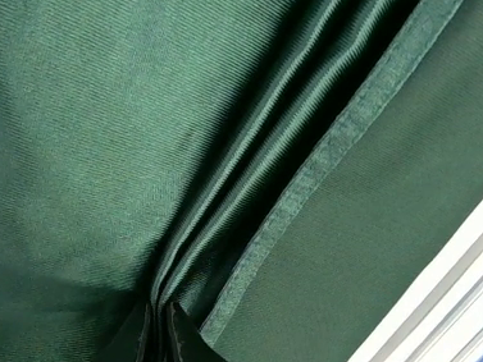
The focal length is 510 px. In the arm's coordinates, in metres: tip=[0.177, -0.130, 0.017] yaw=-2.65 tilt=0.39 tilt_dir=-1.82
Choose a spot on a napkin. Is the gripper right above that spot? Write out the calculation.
Napkin: at (77, 149)
Going straight down, the gripper lands at: (151, 302)
Offset right in the image ≈ -0.018 m
Offset up in the image ≈ 0.051 m
Image right, in the arm's axes = (cos(yaw), sin(yaw)) = (cos(-2.65), sin(-2.65)) = (-0.882, -0.472)
Image up, in the arm's axes = (-sin(yaw), cos(yaw)) = (0.472, -0.882)
Move = offset right × image right + offset up × image up = -0.018 × (-0.882, -0.472) + 0.051 × (0.472, -0.882) = (0.040, -0.036) m
New position = tip + move = (0.177, -0.130) + (0.040, -0.036) = (0.217, -0.166) m
Distance to move = √(0.040² + (-0.036)²) = 0.054 m
Lined up (within 0.02 m)? 0.054 ≥ 0.02, so no
